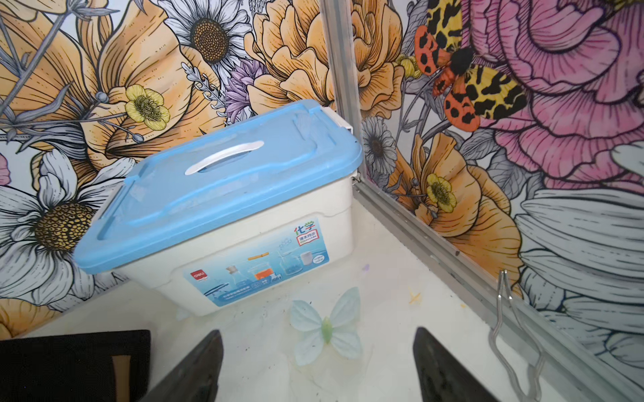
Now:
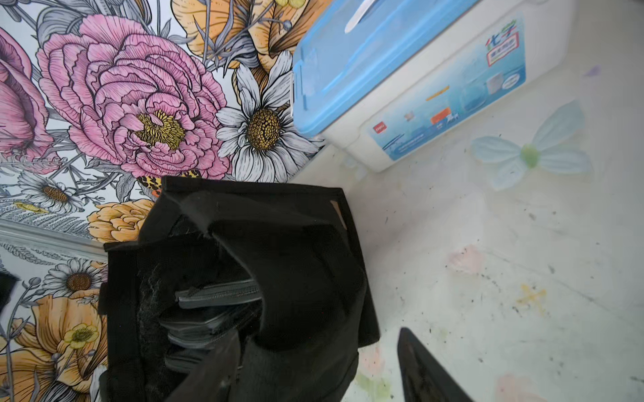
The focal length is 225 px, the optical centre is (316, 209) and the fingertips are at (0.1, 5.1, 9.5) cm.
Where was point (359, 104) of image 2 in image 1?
[165, 252]
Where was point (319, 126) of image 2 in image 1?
[109, 264]
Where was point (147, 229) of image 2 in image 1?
out of view
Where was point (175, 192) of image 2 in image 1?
out of view
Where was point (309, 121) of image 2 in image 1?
[95, 254]
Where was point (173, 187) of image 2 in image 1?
out of view
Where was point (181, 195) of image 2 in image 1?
out of view
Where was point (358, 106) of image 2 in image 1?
[163, 253]
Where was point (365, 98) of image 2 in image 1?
[172, 249]
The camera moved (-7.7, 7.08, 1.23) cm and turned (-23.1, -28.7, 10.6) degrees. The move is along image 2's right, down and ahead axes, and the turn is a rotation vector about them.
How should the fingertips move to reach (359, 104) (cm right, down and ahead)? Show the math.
Match in image 1: (165, 252)
Lens distortion: small, but non-square pixels can throw off triangulation
Depth: about 28.4 cm
Right of the camera: about 5.5 cm
Down from the camera: about -12.4 cm
From the fingertips = (right, down, depth) - fingertips = (5.5, -12.4, 28.4) - (0.1, 5.1, 9.5) = (5.4, -17.5, 18.9) cm
Would closing now pinch that exact spot? no
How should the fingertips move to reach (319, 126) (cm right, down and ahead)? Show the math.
Match in image 1: (109, 264)
Lens distortion: small, but non-square pixels can throw off triangulation
Depth: about 29.9 cm
Right of the camera: about 0.5 cm
Down from the camera: about -10.3 cm
From the fingertips = (right, down, depth) - fingertips = (0.5, -10.3, 29.9) - (0.1, 5.1, 9.5) = (0.4, -15.4, 20.4) cm
Would closing now pinch that exact spot? no
